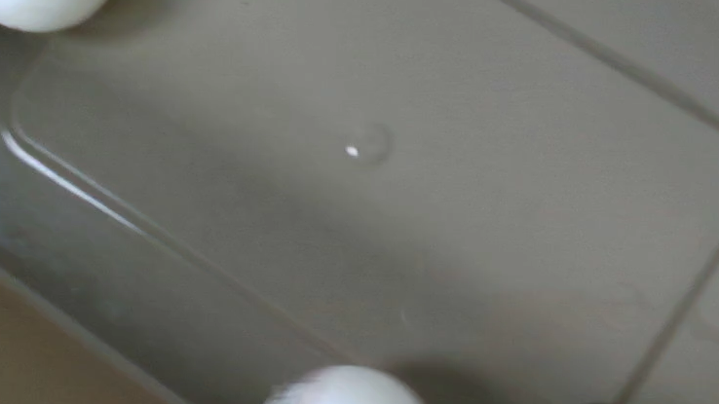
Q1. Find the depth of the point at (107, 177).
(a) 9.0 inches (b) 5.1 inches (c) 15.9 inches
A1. (a)

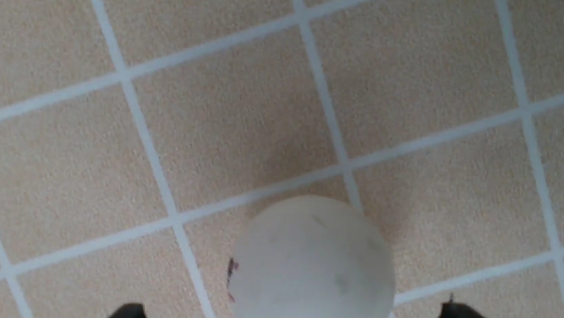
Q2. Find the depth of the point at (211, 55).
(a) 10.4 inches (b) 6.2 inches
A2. (b)

